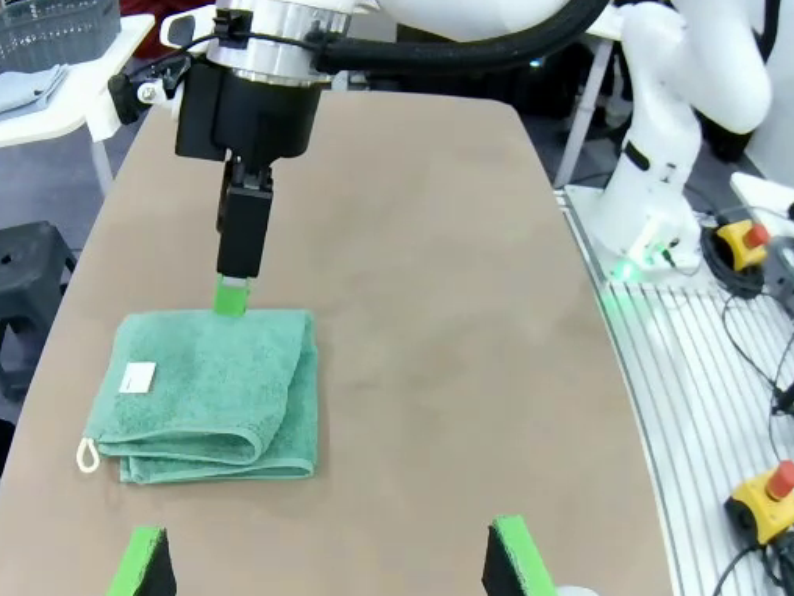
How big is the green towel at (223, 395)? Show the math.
Real size: about 20.3 cm
Edge pixels: (95, 398), (315, 394)
Apparent size = sqrt((315 - 95)^2 + (398 - 394)^2) = 220 px
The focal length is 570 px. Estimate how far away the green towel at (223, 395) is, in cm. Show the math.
Distance from the camera = focal length * real size / apparent size = 570 * 20.3 / 220 = 52.6 cm
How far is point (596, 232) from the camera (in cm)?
84.2
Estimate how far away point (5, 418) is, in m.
1.52
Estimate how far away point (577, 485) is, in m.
0.47
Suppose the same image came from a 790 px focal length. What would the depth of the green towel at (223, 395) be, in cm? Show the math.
Distance from the camera = focal length * real size / apparent size = 790 * 20.3 / 220 = 72.9 cm
